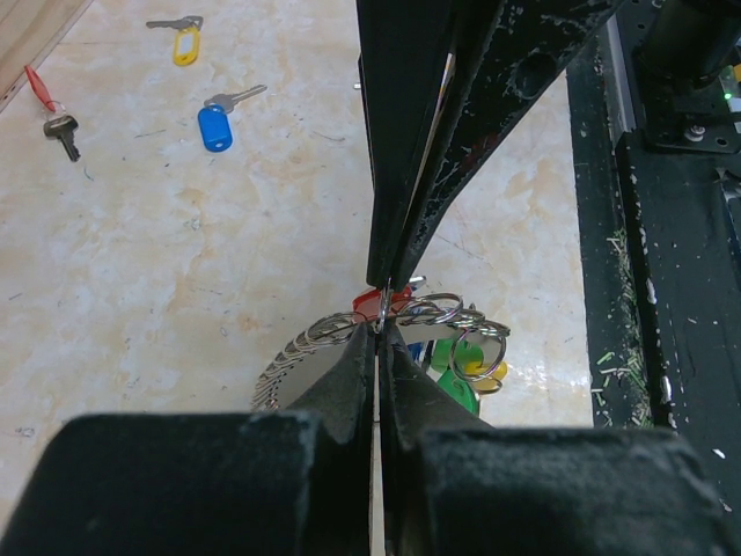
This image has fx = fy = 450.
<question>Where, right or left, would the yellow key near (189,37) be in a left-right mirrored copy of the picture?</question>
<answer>right</answer>
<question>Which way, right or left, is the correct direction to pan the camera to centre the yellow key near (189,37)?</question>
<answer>left</answer>
